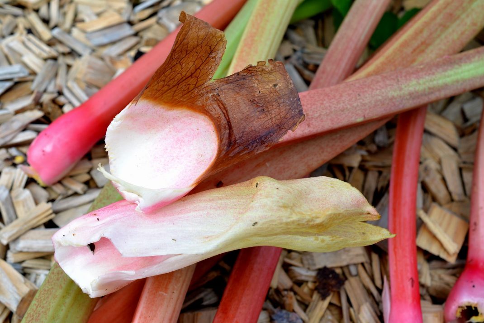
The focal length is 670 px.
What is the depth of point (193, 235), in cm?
39.7
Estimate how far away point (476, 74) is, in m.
0.524
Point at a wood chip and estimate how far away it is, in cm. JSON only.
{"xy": [334, 258], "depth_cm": 54.8}
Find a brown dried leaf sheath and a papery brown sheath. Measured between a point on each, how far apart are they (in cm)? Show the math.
Brown dried leaf sheath: at (228, 97), depth ≈ 41.7 cm
Papery brown sheath: at (196, 119), depth ≈ 42.6 cm
Gap across the image ≈ 2.4 cm
Depth gap = 42.6 - 41.7 = 0.9 cm
Total distance = √(gap across the image² + depth gap²) = √(2.4² + 0.9²) = 2.6 cm
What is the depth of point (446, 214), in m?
0.568
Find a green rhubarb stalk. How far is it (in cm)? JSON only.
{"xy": [64, 288], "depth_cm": 43.9}
